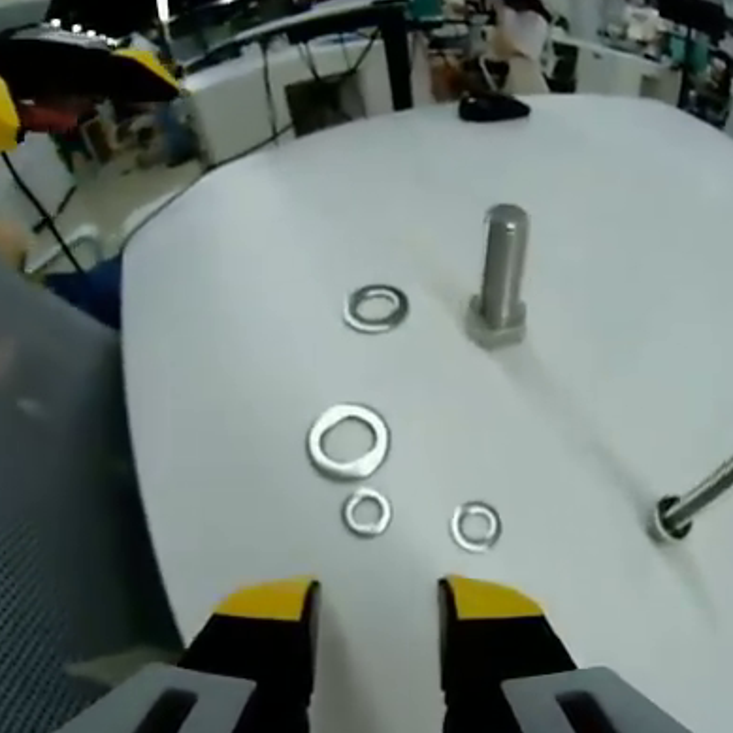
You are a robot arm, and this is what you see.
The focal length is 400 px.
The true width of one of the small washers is 0.7 in.
